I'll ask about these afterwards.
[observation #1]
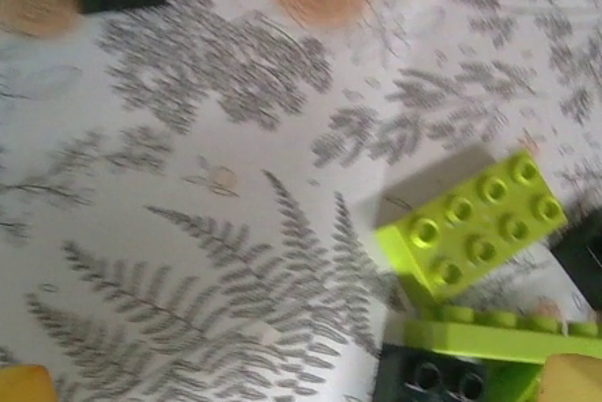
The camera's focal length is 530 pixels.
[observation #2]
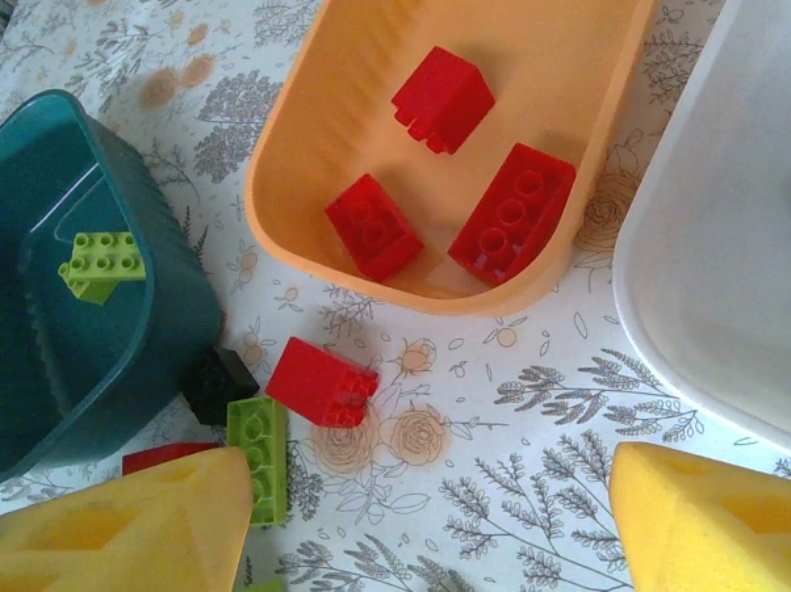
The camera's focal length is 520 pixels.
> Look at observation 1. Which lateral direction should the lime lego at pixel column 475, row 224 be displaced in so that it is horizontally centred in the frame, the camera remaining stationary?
Left
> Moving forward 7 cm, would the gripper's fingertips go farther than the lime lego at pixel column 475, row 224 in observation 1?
Nope
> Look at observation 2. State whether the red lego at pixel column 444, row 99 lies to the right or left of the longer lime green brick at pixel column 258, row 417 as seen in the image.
Right
